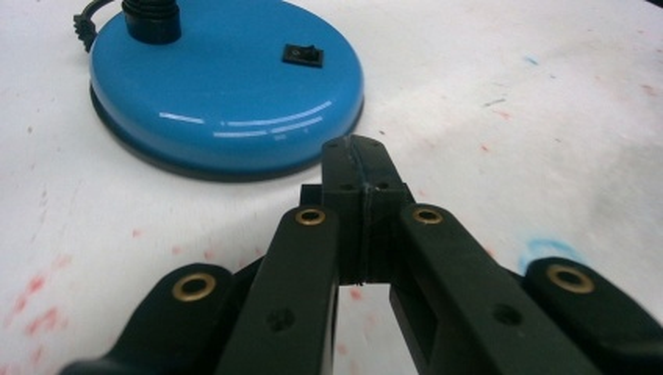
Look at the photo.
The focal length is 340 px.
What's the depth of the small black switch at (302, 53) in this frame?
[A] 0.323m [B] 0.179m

B

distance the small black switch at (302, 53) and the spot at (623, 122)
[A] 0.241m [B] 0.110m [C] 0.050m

A

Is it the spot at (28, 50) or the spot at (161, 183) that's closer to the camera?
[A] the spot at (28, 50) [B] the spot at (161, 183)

B

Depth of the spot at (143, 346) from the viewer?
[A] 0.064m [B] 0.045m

B

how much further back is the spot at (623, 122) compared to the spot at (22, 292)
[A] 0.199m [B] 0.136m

B

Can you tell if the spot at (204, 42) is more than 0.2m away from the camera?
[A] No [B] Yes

A

